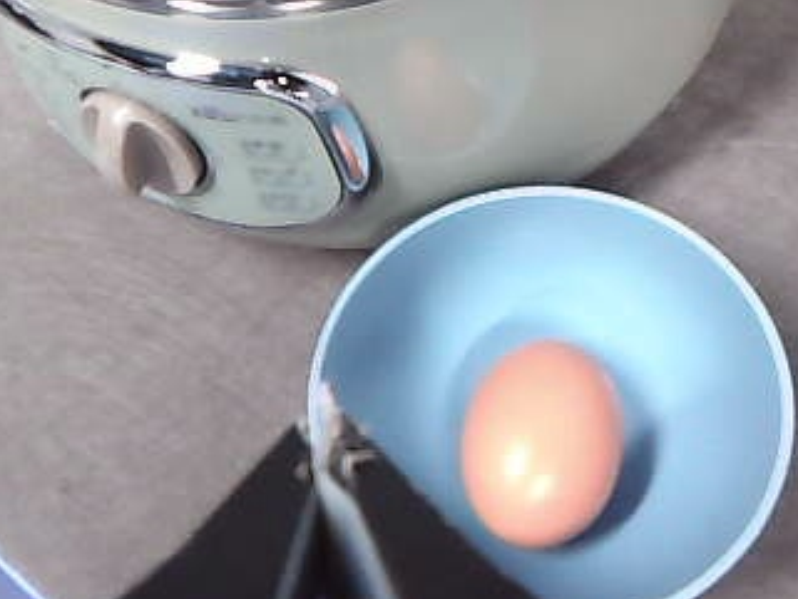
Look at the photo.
In the real world, how wide is the egg?
(A) 0.043 meters
(B) 0.081 meters
(A)
Let me know the depth of the egg.
(A) 0.296 meters
(B) 0.861 meters
(C) 0.505 meters
(D) 0.173 meters
(A)
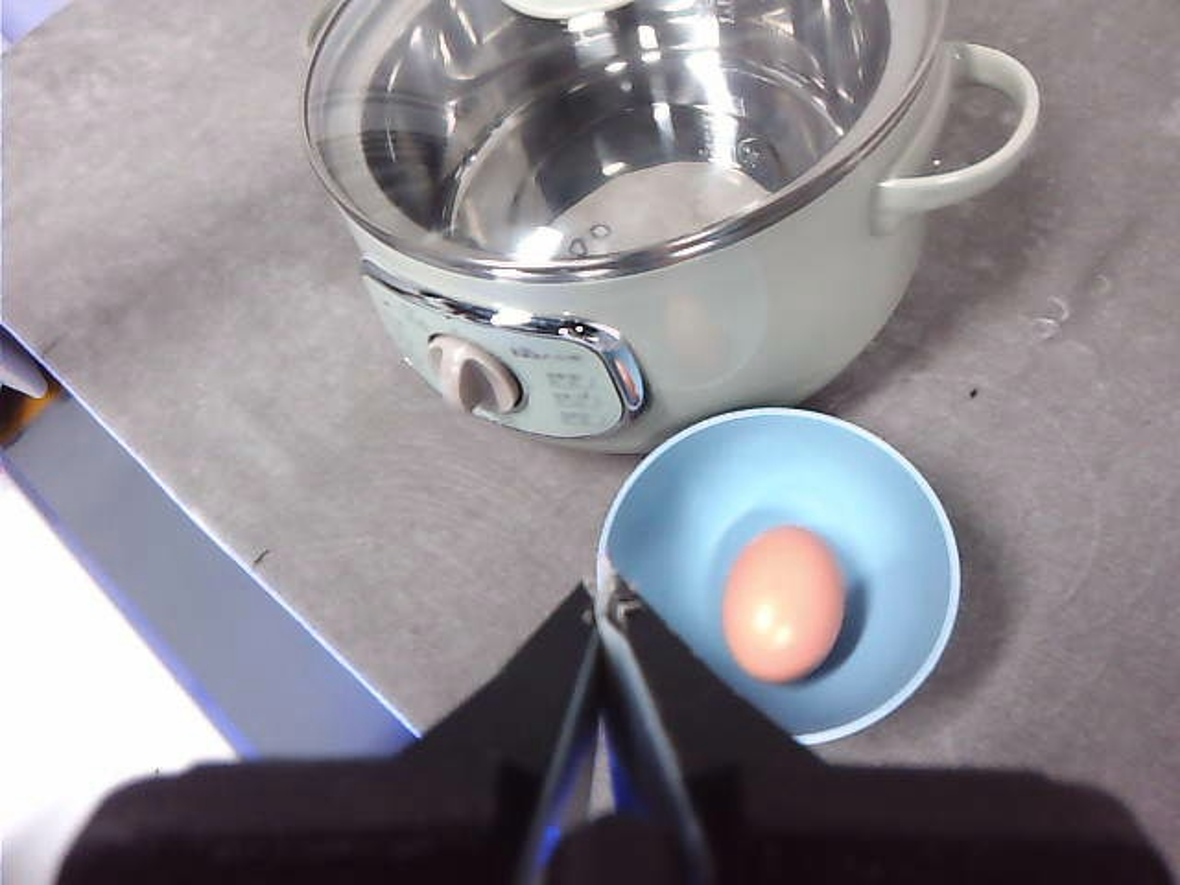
In the real world, how wide is the brown egg?
(A) 0.031 meters
(B) 0.022 meters
(C) 0.061 meters
(D) 0.043 meters
(D)
Let me know the depth of the plate.
(A) 0.437 meters
(B) 0.297 meters
(B)
